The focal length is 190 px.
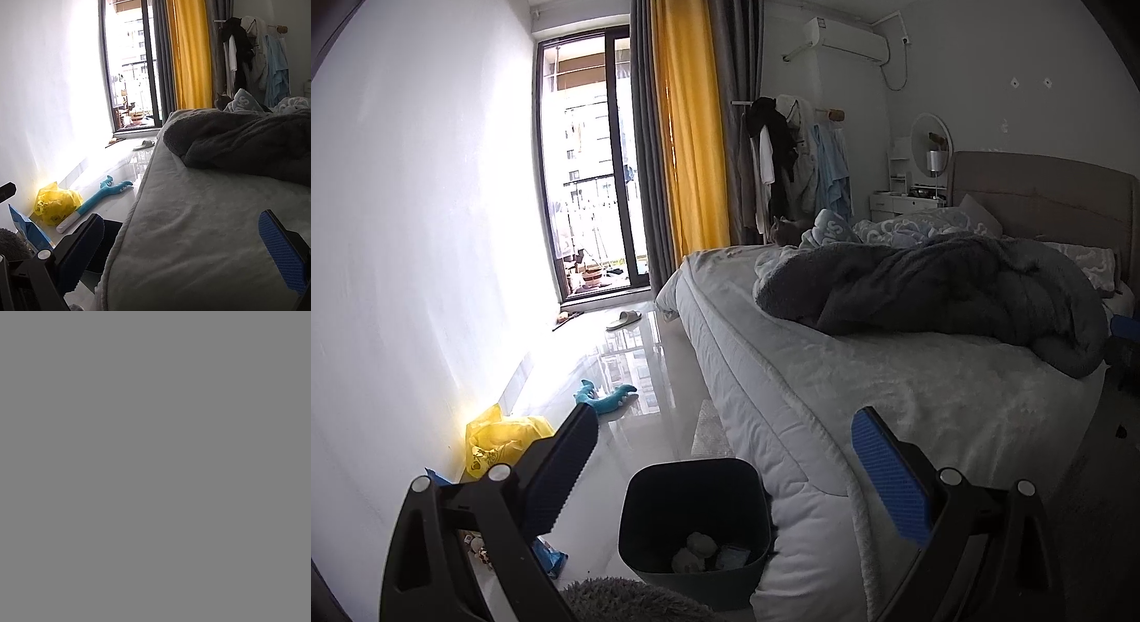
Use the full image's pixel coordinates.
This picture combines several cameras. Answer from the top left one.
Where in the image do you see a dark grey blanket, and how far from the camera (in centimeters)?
(290, 150), 43.9 centimeters

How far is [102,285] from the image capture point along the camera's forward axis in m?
0.261

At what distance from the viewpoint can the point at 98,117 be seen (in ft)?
7.230

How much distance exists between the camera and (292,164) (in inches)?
16.38

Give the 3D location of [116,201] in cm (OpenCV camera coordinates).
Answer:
(-26.6, 30.0, 124.9)

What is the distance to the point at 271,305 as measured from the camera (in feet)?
0.530

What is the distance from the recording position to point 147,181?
0.547 meters

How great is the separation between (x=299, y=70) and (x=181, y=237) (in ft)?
8.535

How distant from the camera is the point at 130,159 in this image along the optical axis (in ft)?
6.162

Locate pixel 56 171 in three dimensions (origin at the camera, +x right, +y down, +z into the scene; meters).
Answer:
(-0.782, 0.124, 1.379)

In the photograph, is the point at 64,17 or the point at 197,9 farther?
the point at 197,9

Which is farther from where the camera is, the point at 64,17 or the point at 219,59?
the point at 219,59

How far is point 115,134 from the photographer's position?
261.7cm

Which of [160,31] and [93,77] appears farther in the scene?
[93,77]

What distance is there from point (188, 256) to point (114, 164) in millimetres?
1619

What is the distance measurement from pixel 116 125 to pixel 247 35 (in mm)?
2052

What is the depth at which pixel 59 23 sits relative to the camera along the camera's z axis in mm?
1270

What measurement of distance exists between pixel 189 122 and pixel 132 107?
114.01 inches
